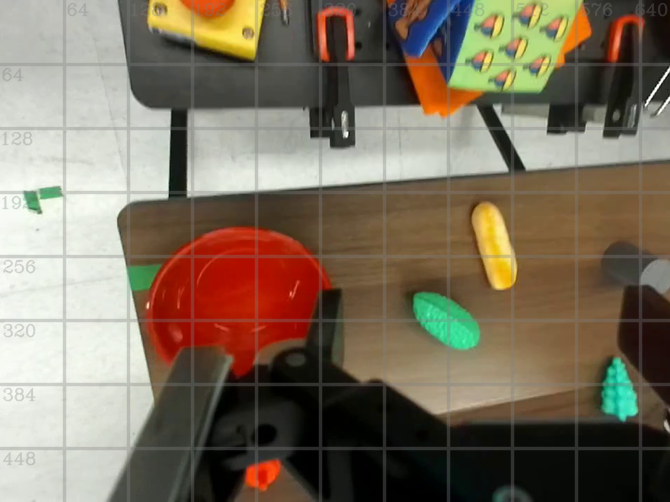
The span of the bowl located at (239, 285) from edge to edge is 153 mm.
